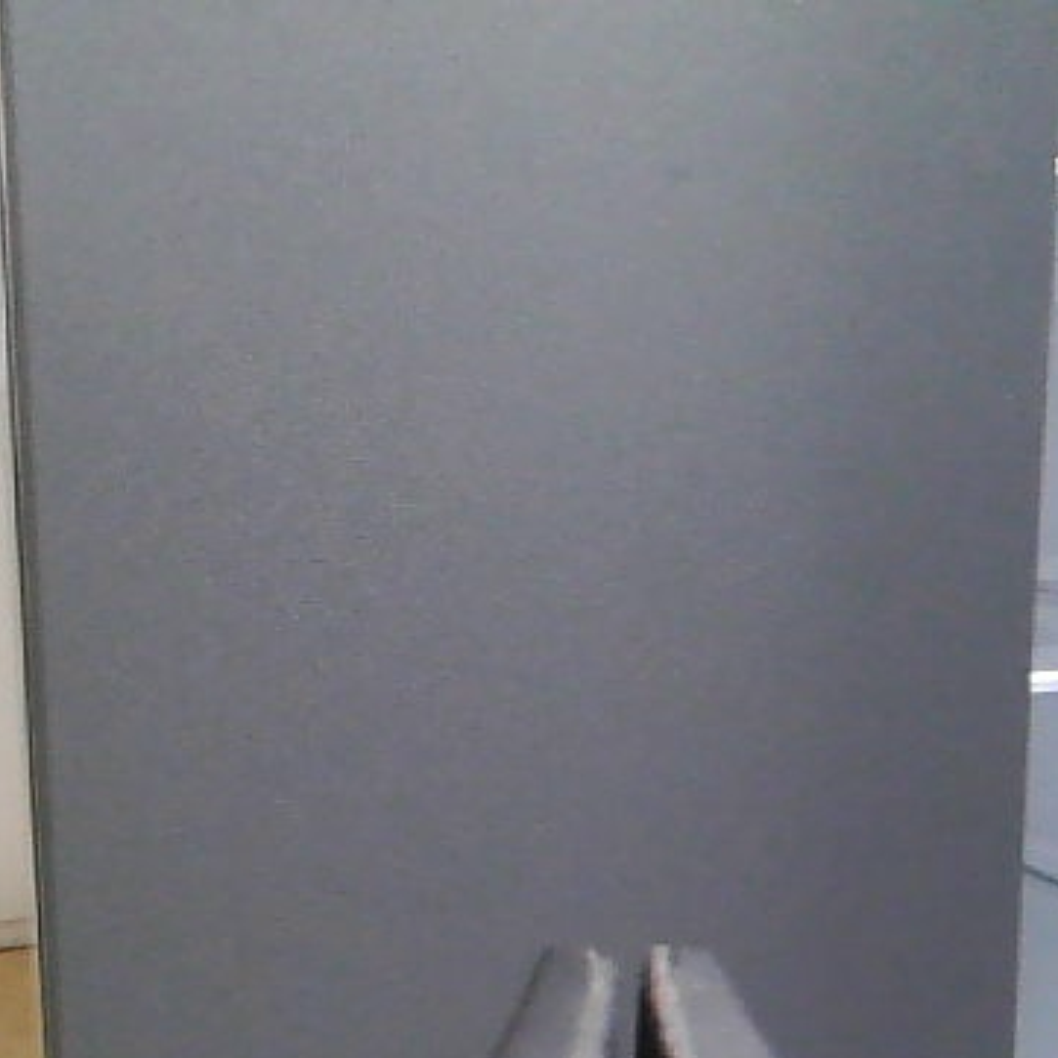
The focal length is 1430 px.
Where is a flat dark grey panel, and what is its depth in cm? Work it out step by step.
Location: (543, 499)
Endpoints: (33, 703), (1027, 703)
Size in pixels = 1027 − 33 = 994 px
Real size ≈ 43.3 cm
Distance from the camera = focal length × real size ÷ size in pixels = 1430 × 43.3 ÷ 994 = 62.3 cm
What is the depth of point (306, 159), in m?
0.519
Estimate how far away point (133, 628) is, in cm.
51.0
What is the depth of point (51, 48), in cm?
47.9
